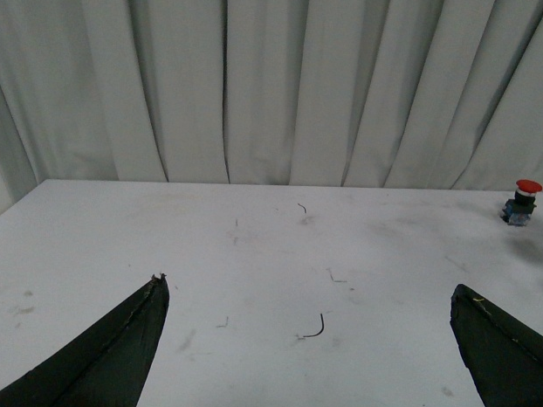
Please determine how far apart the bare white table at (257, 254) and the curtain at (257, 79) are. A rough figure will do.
approx. 284 mm

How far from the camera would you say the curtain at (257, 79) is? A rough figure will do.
approx. 573 mm

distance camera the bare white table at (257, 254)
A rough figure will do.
approx. 516 mm

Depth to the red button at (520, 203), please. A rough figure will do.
approx. 587 mm

